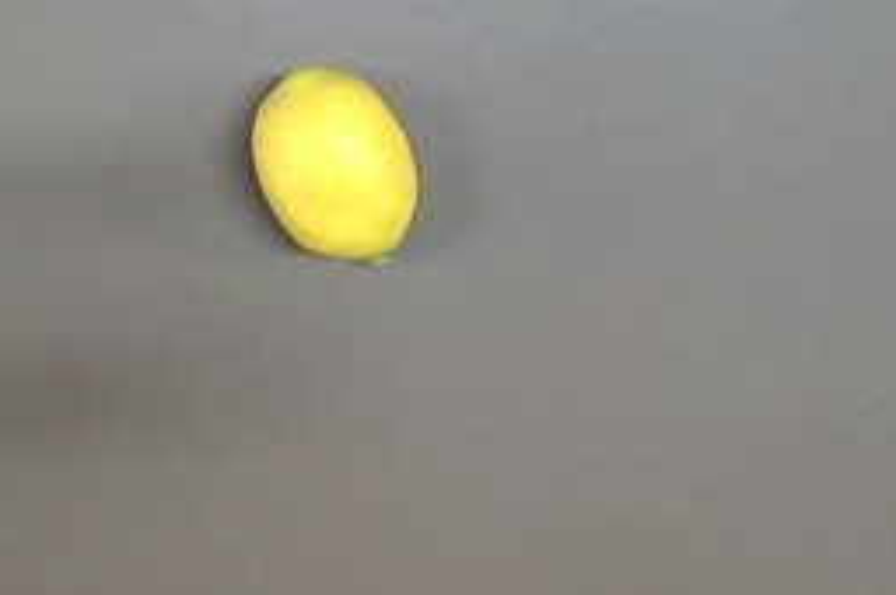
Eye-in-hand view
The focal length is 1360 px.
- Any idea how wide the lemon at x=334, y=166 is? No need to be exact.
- Just about 6 cm.
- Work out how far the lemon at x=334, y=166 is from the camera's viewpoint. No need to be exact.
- I'd say 54 cm.
